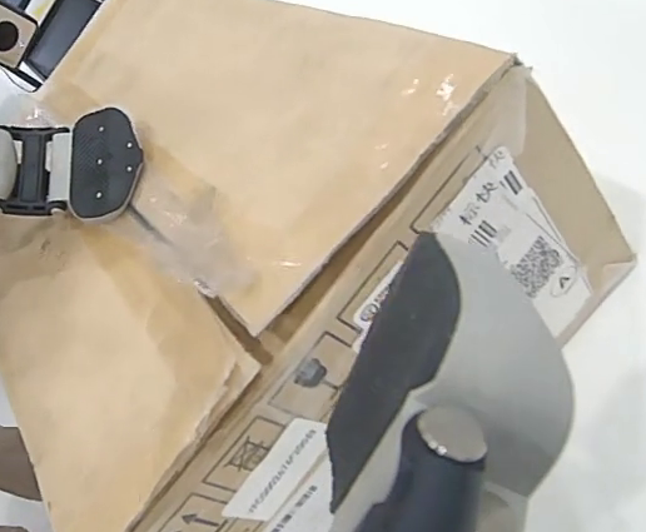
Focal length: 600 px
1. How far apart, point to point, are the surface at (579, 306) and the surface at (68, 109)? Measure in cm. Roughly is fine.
~30 centimetres
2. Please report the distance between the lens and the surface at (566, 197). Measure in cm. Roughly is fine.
~26 centimetres
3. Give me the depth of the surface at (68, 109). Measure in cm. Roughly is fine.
~36 centimetres
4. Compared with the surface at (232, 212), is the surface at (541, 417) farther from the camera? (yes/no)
no
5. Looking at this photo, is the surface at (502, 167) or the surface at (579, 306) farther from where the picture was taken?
the surface at (579, 306)
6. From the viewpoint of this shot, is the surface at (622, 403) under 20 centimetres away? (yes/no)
no
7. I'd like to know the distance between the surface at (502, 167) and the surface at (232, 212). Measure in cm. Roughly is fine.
~10 centimetres
